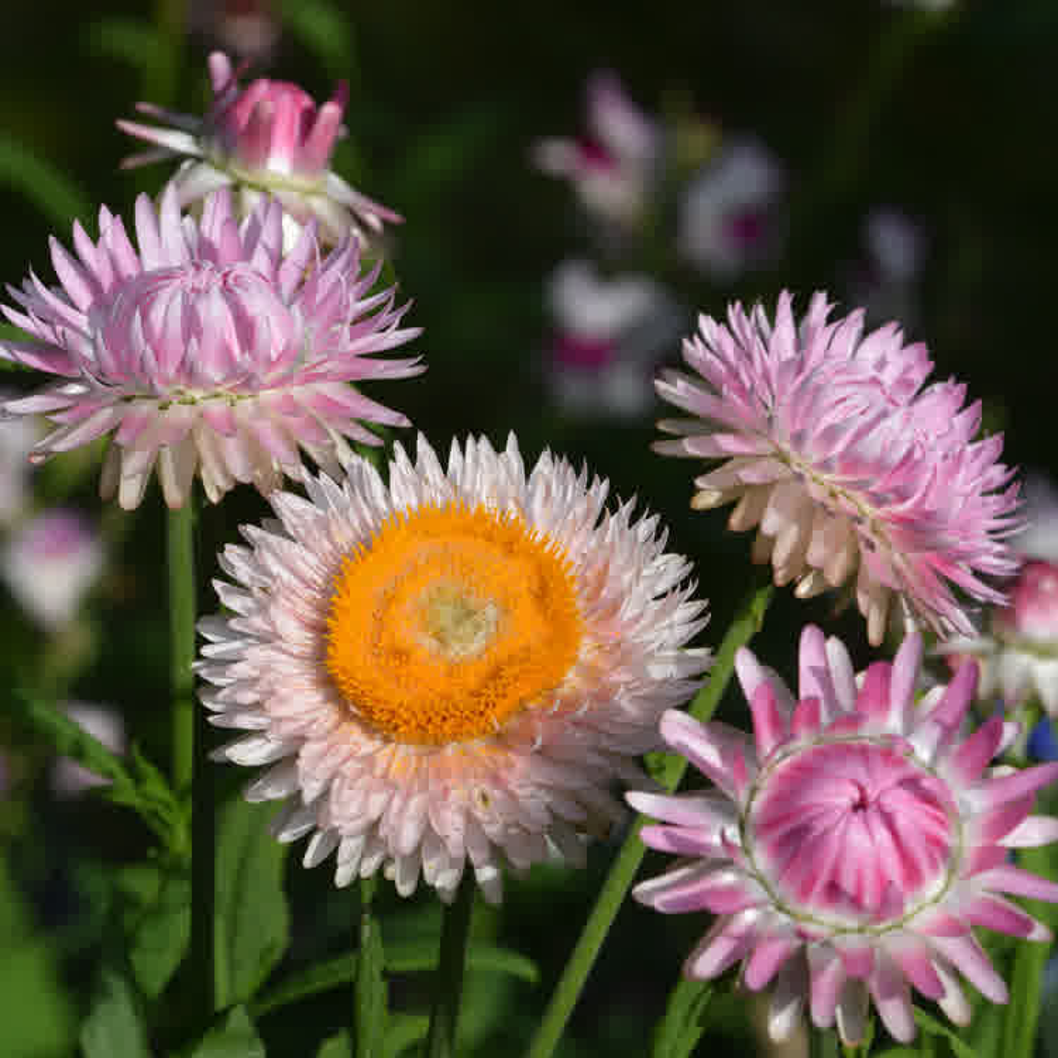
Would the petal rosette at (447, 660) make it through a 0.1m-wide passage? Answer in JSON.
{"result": true}
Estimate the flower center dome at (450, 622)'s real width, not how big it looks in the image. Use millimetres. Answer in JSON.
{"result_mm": 30}
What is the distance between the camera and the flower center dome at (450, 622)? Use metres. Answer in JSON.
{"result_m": 0.285}
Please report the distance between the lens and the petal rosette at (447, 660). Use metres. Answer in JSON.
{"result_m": 0.281}
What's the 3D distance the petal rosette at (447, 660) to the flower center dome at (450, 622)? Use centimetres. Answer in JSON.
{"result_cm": 0.6}
